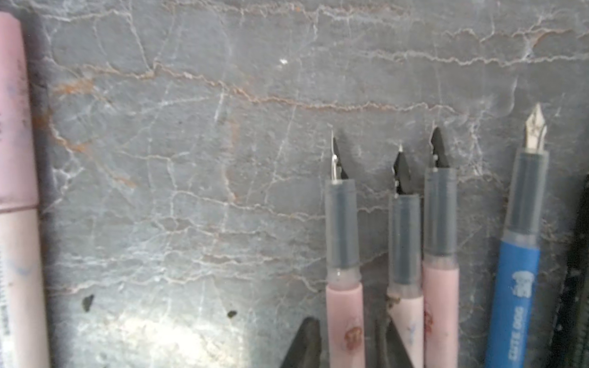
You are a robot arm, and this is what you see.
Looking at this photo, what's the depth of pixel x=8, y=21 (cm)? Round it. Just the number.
11
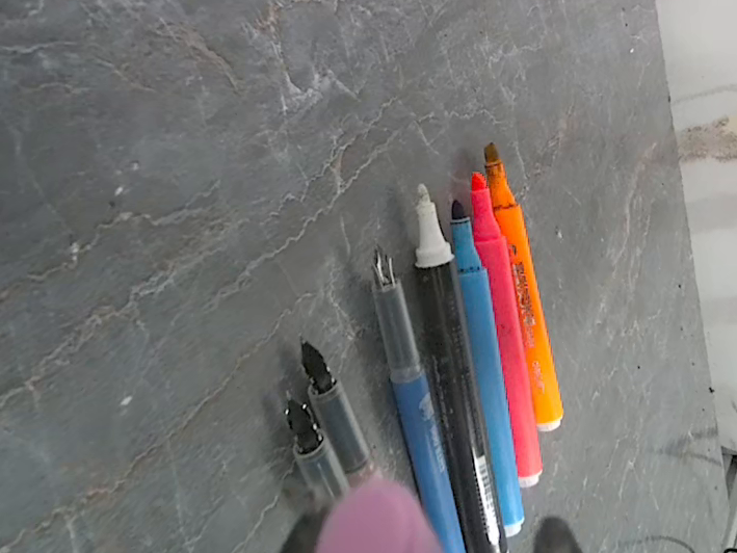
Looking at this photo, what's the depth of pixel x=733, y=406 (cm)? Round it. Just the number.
70
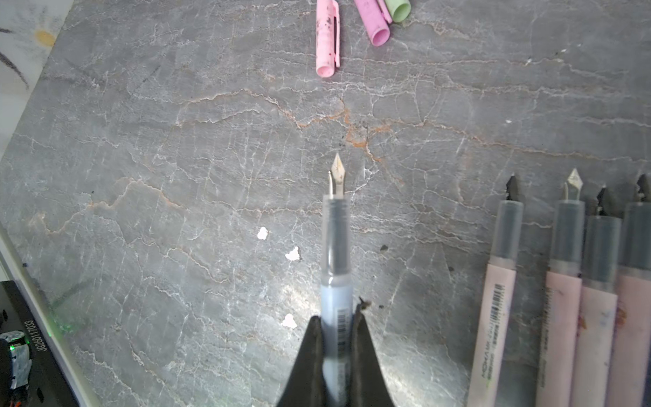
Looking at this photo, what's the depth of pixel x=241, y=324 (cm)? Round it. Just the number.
18
